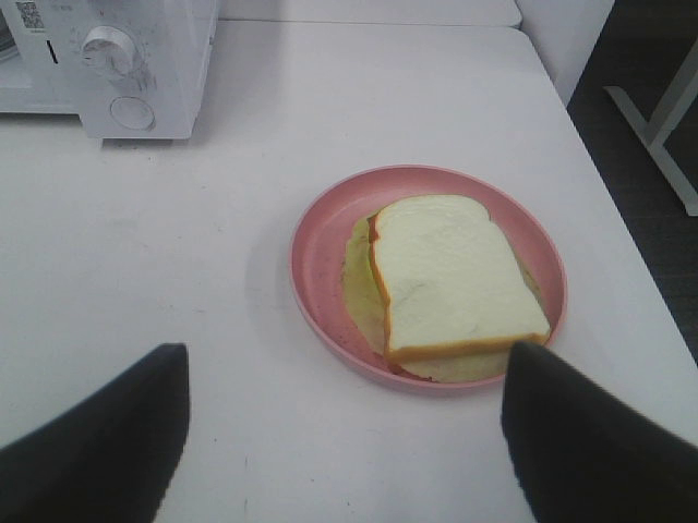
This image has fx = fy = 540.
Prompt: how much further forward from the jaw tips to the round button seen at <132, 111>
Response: Roughly 39.1 centimeters ahead of the tips.

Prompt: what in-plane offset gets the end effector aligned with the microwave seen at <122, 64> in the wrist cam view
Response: 16.8 centimeters to the left and 4.8 centimeters up, then it's aligned.

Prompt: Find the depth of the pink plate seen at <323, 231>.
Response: 45.0 centimeters.

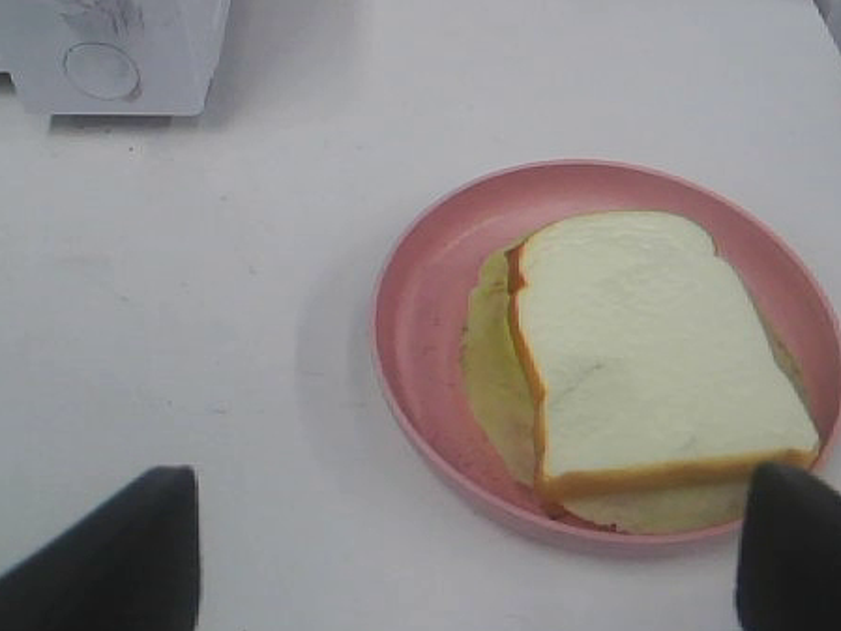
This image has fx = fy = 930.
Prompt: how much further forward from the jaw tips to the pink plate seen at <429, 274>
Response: Roughly 32.3 centimeters ahead of the tips.

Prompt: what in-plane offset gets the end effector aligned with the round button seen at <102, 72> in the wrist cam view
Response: 18.2 centimeters to the left and 0.4 centimeters up, then it's aligned.

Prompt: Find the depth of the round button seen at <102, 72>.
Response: 48.1 centimeters.

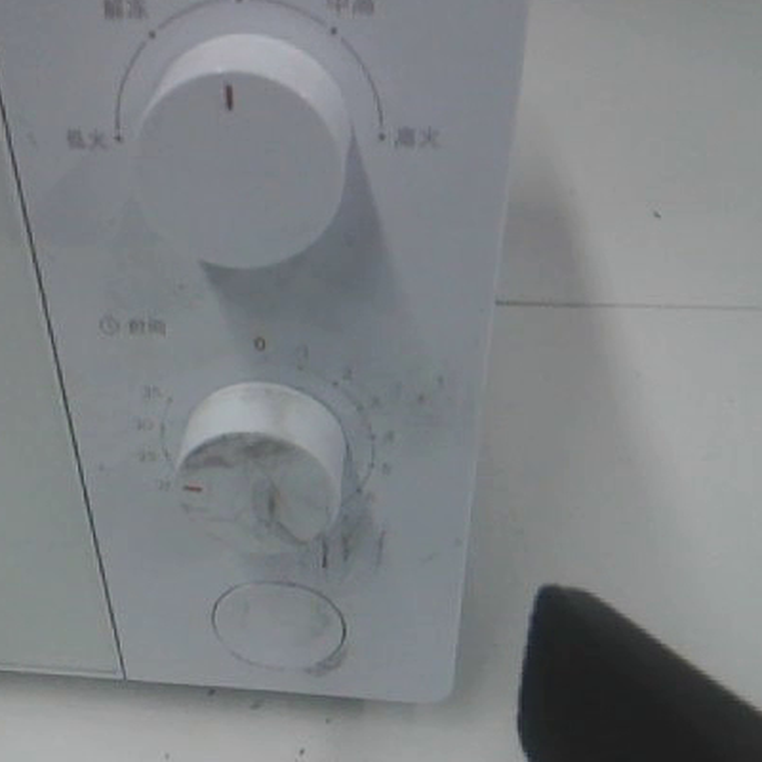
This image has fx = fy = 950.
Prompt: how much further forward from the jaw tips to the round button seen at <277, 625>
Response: Roughly 11.6 centimeters ahead of the tips.

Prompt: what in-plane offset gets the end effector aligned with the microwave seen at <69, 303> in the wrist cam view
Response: 3.7 centimeters to the left and 2.1 centimeters up, then it's aligned.

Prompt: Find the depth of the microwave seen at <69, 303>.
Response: 20.3 centimeters.

